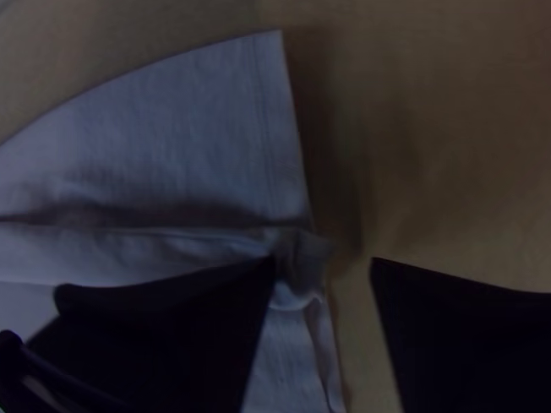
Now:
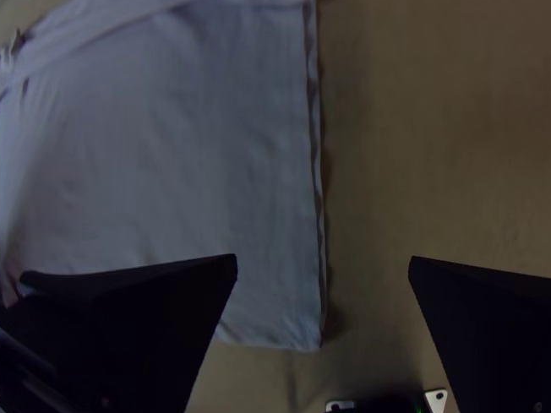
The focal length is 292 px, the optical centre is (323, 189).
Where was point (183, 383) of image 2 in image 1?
on the gripper
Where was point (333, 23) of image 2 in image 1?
[360, 316]
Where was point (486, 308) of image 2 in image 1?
on the gripper
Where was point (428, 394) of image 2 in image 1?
out of view
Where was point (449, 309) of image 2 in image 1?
on the gripper
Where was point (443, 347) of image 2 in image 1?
on the gripper
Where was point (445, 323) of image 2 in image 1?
on the gripper
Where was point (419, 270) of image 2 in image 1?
on the gripper
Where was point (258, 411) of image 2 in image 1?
out of view
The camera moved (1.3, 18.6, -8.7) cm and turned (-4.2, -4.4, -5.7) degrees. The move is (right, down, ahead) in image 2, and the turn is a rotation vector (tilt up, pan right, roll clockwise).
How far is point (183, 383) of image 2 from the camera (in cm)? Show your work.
Same point in image 1: it moves with the camera, so can't triangulate
Depth: about 6.5 cm
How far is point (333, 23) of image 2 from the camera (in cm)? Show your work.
Same point in image 1: (360, 316)
Lens distortion: too large to triangulate
Depth: about 21.0 cm
